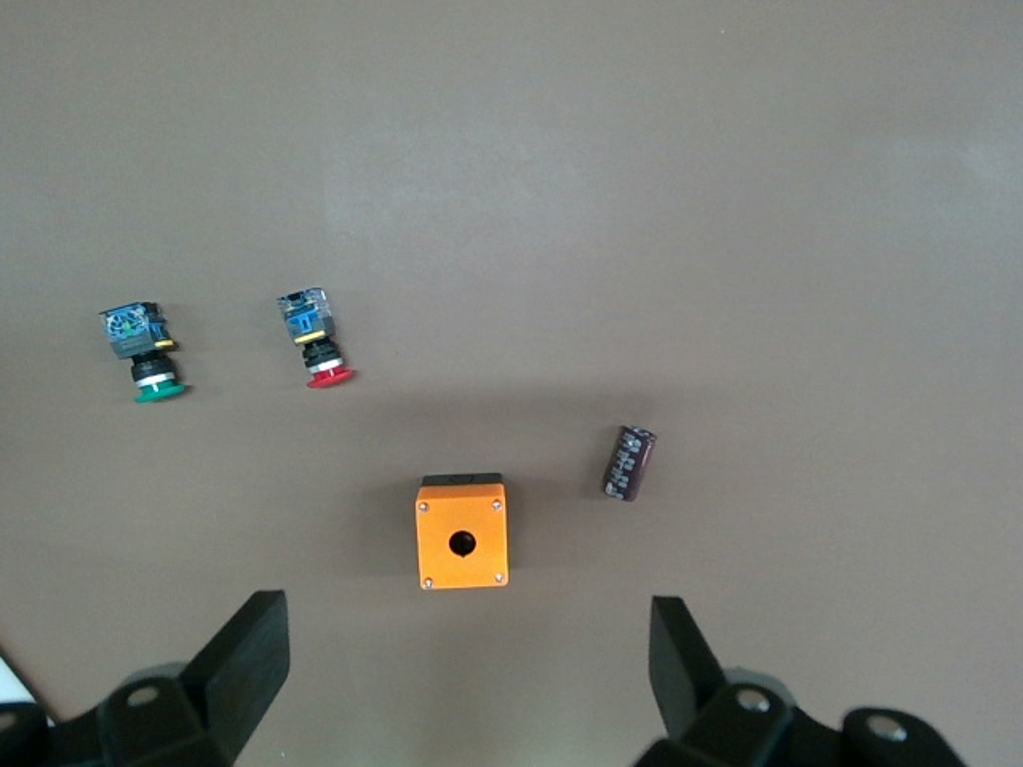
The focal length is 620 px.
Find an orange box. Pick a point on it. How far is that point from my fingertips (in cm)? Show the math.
Where the fingertips would meet: at (474, 611), depth ≈ 16.4 cm
Orange box: at (459, 507), depth ≈ 49.7 cm
Forward = object depth - fingertip depth = 49.7 - 16.4 = 33.3 cm
Right of the fingertips ≈ -3.4 cm
Down from the fingertips ≈ 3.8 cm
Total distance = √(forward² + right² + down²) = √(33.3² + (-3.4)² + 3.8²) = 33.7 cm
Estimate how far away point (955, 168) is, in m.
0.533
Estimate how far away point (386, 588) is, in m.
0.572
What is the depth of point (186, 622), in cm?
56.7
